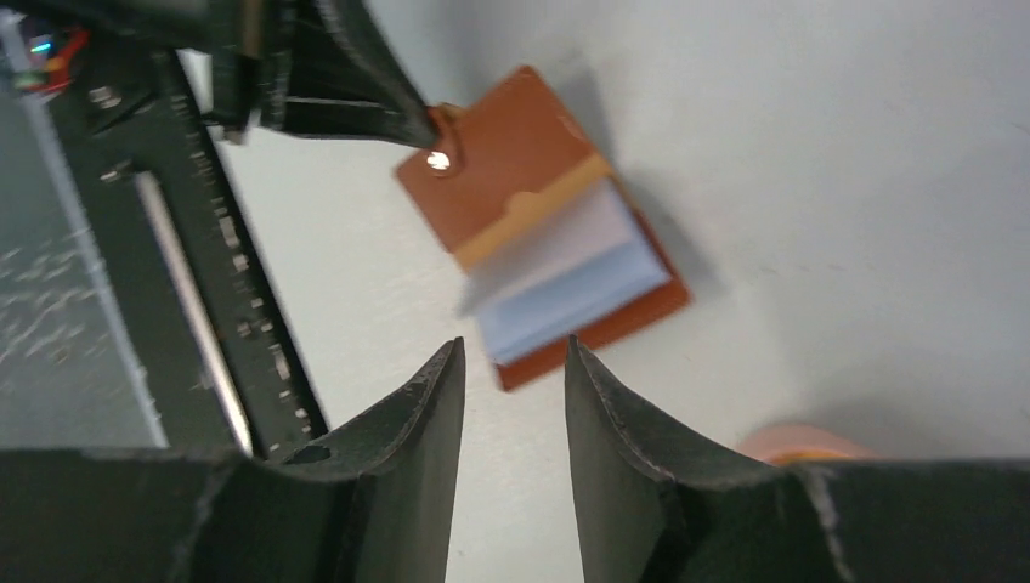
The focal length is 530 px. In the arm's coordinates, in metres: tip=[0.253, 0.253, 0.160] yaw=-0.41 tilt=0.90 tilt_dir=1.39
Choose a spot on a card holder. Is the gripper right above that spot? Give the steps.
Card holder: at (513, 176)
Going straight down, the gripper lands at: (573, 322)
Offset right in the image ≈ -0.037 m
Offset up in the image ≈ 0.075 m
Image right, in the arm's axes = (cos(yaw), sin(yaw)) = (cos(-0.41), sin(-0.41)) = (0.917, -0.399)
Image up, in the arm's axes = (-sin(yaw), cos(yaw)) = (0.399, 0.917)
Move = offset right × image right + offset up × image up = -0.037 × (0.917, -0.399) + 0.075 × (0.399, 0.917) = (-0.004, 0.084) m
New position = tip + move = (0.253, 0.253) + (-0.004, 0.084) = (0.249, 0.337) m
Length of the move = √((-0.004)² + 0.084²) = 0.084 m
Lined up (within 0.02 m)? 0.084 ≥ 0.02, so no
